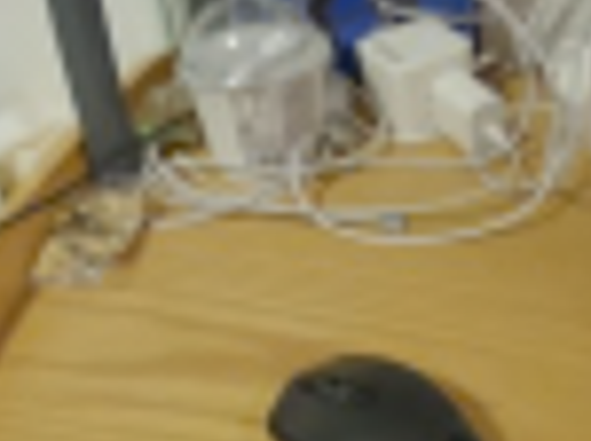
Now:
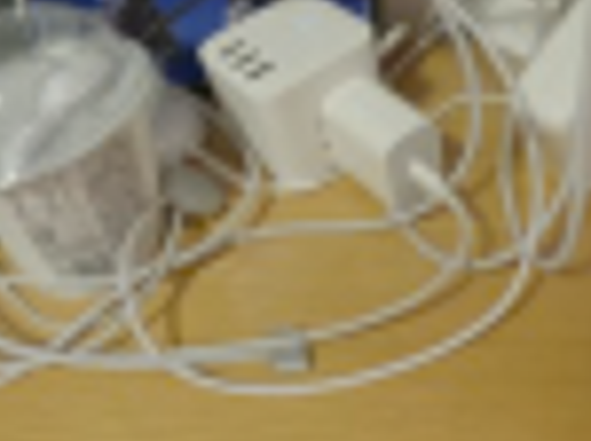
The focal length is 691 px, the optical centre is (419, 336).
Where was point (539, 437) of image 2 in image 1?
[546, 283]
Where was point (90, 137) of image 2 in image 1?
[289, 71]
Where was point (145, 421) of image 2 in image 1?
[292, 249]
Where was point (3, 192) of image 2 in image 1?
[227, 91]
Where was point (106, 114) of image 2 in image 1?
[299, 62]
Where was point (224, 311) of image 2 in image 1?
[353, 199]
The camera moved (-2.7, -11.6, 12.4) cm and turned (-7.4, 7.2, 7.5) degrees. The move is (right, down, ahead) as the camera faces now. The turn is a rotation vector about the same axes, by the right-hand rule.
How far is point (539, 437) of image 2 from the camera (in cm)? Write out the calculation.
Same point in image 1: (546, 283)
Lens distortion: small
Corrected for the turn = (546, 283) rotated by (7.4, -7.2, -7.5) degrees = (446, 183)
Parallax in y = 183 - 437 = -254 px
Pixels from centre = 183 - 336 = -153 px
Depth = (focal length * move down - pixels from centre * move ahead) / parallax = (691 * (-11.6) - (-153) * 12.4) / (-254) = (-8015.6 - (-1897.2)) / (-254) = -6118.4 / (-254) = 24.1 cm
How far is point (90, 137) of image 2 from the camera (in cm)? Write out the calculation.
Same point in image 1: (289, 71)
Lens distortion: too large to triangulate
Estimated depth: about 21.4 cm
